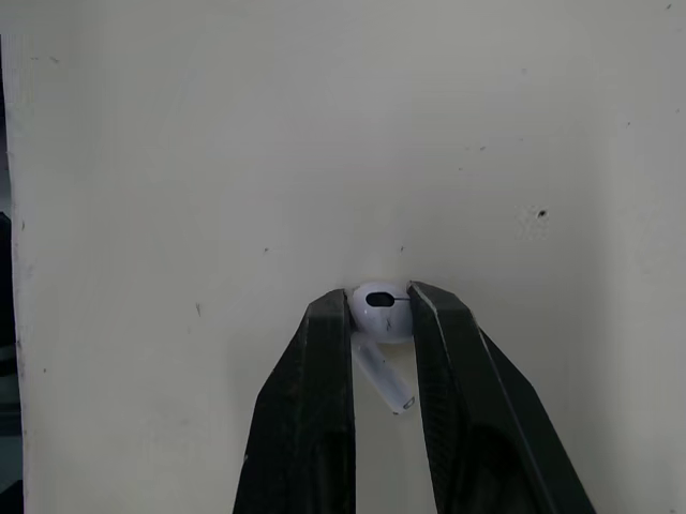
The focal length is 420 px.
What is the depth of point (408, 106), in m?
0.100
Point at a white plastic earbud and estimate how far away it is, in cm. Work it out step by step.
Location: (379, 305)
Edges: (378, 283), (386, 402)
Span in pixels = √((386 − 378)² + (402 − 283)²) = 119 px
True span ≈ 2.9 cm
Depth = focal length × true span ÷ span in pixels = 420 × 2.9 ÷ 119 = 10.2 cm
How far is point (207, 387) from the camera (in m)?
0.109
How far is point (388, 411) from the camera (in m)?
0.101
